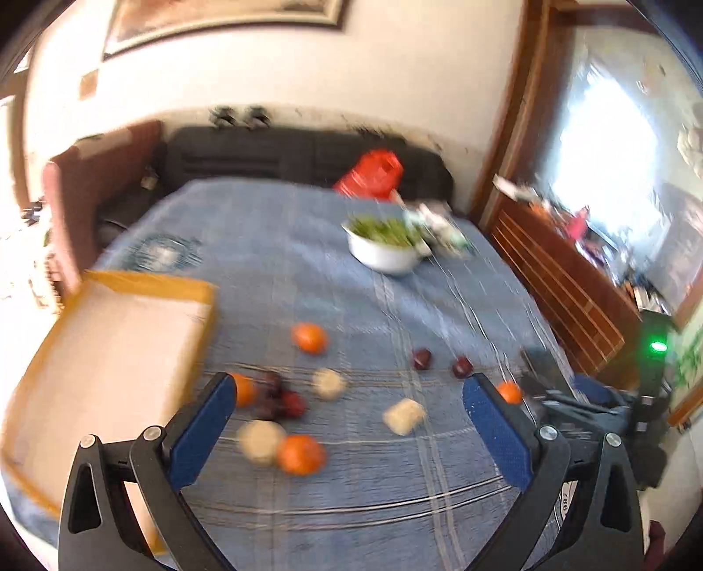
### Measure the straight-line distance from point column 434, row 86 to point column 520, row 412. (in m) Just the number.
1.976

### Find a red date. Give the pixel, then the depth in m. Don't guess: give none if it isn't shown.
column 269, row 408, 0.236 meters

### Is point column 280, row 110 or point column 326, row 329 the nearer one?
point column 326, row 329

